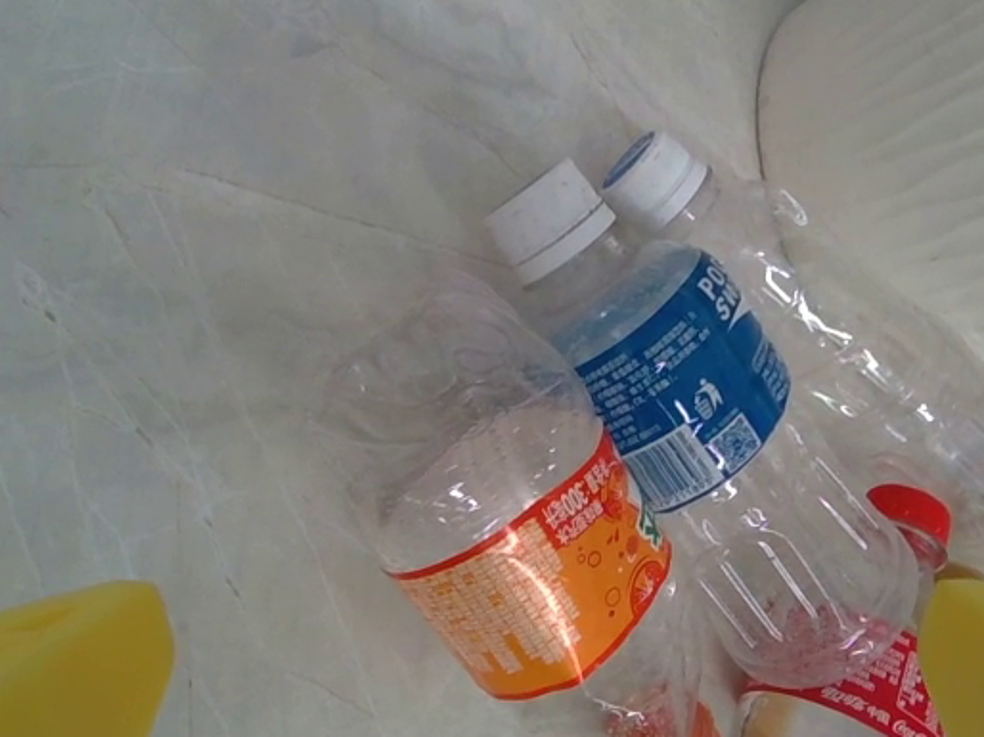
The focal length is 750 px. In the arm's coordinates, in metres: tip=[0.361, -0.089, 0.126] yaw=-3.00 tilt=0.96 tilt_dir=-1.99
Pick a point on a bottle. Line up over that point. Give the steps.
Bottle: pixel (806, 579)
Spot straight below the gripper: (267, 604)
Gap right in the image ≈ 0.125 m
Gap up in the image ≈ 0.004 m
Image right, in the arm's axes = (cos(yaw), sin(yaw)) = (cos(-3.00), sin(-3.00)) = (-0.990, -0.141)
Image up, in the arm's axes = (-sin(yaw), cos(yaw)) = (0.141, -0.990)
Move = gap right × image right + gap up × image up = 0.125 × (-0.990, -0.141) + 0.004 × (0.141, -0.990) = (-0.123, -0.022) m
Goal = tip + move = (0.361, -0.089) + (-0.123, -0.022) = (0.238, -0.111) m
Length of the move = √((-0.123)² + (-0.022)²) = 0.125 m
Already lined up (within 0.02 m)? 0.125 ≥ 0.02, so no
